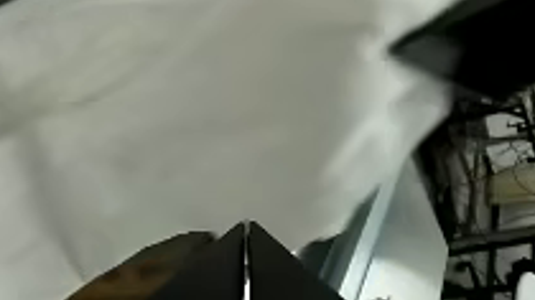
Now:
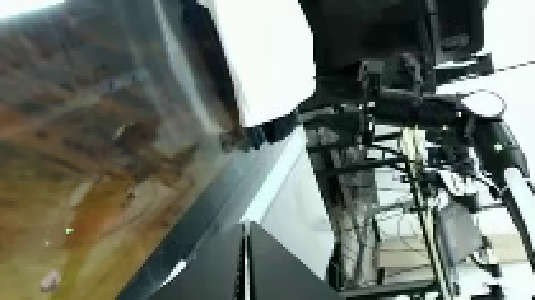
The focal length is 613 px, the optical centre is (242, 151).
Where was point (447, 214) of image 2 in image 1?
out of view
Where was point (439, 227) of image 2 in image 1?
out of view
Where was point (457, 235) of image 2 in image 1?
out of view
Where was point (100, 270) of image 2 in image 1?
out of view
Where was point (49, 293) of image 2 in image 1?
out of view
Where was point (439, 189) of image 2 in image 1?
out of view
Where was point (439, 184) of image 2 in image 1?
out of view
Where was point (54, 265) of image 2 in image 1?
out of view
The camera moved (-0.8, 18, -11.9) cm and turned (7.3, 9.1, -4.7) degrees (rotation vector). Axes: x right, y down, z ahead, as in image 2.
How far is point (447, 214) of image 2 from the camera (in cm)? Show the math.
In image 1: out of view, so can't triangulate
Depth ~ 308.3 cm
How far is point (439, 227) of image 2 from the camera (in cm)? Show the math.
In image 1: out of view, so can't triangulate
Depth ~ 308.3 cm
